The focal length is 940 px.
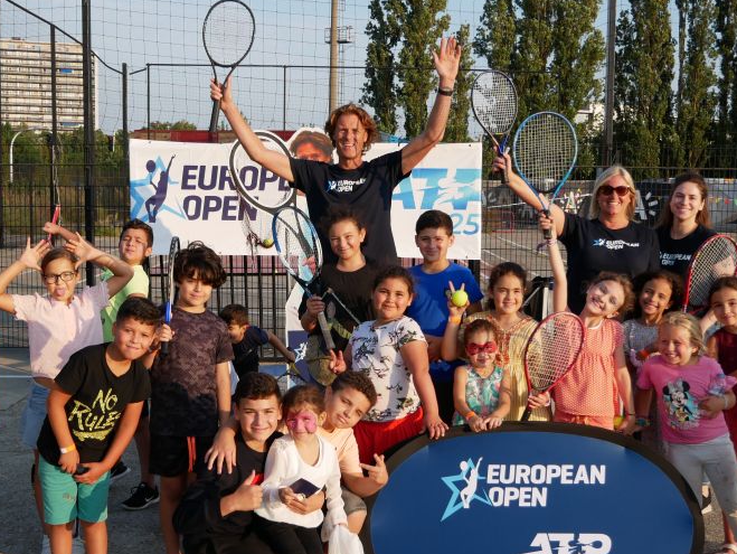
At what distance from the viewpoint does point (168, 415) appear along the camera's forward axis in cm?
448

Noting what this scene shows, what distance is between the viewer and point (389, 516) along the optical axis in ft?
13.5

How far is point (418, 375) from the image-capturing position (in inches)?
170

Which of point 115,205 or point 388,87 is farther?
point 388,87

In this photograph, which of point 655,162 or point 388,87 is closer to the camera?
point 388,87

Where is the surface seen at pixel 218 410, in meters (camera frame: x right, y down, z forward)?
(-0.74, 0.65, 4.55)

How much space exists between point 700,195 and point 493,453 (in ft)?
7.08

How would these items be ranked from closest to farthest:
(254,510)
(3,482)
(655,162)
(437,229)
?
(254,510)
(437,229)
(3,482)
(655,162)

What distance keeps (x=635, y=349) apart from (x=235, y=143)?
545 centimetres

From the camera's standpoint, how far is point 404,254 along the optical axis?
10.2m

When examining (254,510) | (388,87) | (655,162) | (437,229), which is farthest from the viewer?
(655,162)

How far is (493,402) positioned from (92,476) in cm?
188

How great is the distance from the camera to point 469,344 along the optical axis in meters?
4.39

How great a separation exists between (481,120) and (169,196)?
4.23 meters

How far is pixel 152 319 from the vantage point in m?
4.13

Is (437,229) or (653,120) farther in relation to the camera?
(653,120)

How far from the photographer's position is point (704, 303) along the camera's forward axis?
5.18 meters

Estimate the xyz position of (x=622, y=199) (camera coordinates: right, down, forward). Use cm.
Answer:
(141, -43, 534)

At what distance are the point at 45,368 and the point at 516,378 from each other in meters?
2.48

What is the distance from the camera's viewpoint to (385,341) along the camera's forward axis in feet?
14.4

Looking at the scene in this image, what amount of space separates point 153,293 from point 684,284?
8.01 meters

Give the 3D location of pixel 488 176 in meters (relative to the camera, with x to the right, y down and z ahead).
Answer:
(1.53, -1.28, 12.19)

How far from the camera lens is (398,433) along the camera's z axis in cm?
449
